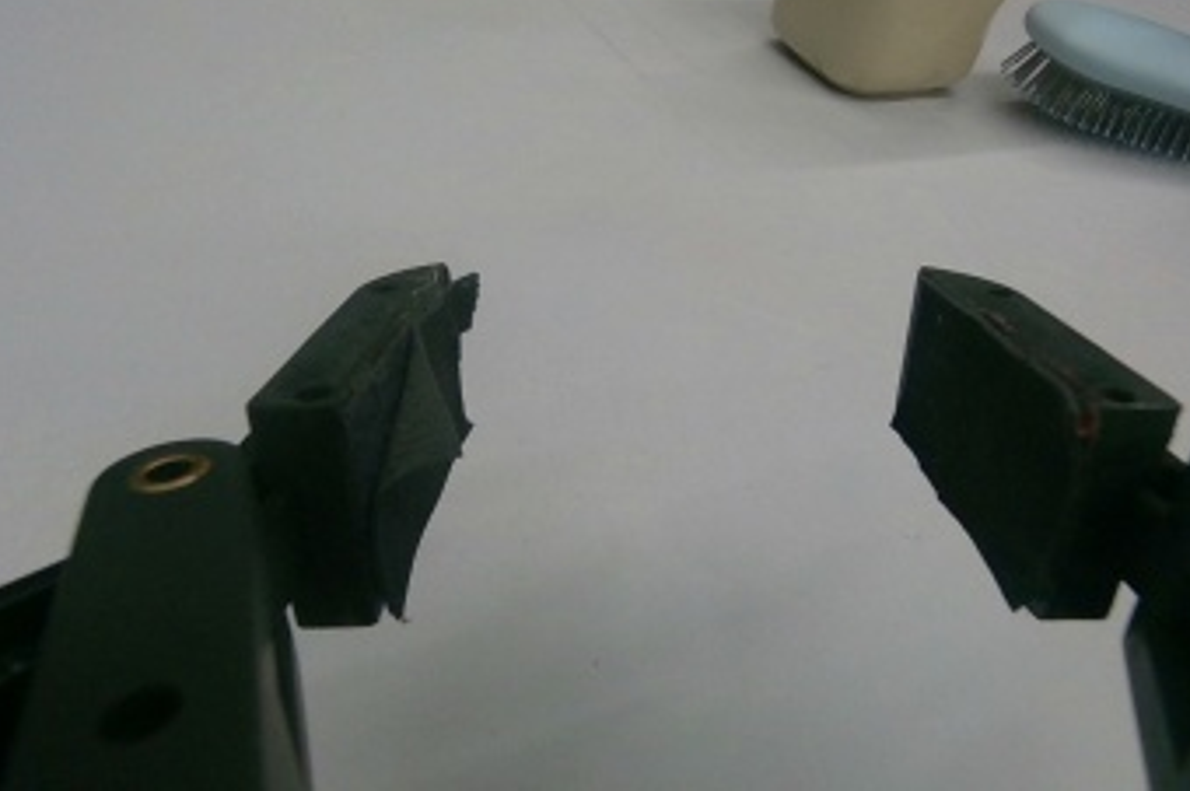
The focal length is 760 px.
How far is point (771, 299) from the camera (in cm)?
22.7
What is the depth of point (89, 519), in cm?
6.6
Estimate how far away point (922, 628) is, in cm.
15.4
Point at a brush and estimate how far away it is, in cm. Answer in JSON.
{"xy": [1114, 75], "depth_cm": 31.6}
